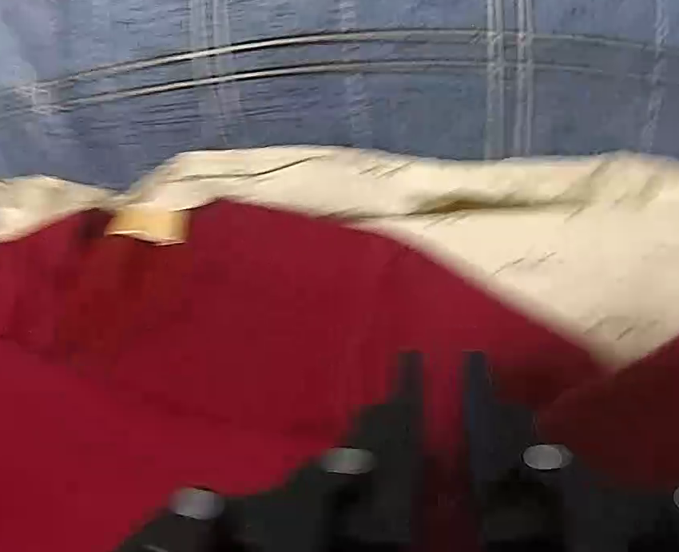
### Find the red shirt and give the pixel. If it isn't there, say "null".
<200, 352>

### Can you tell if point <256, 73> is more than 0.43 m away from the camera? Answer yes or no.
no

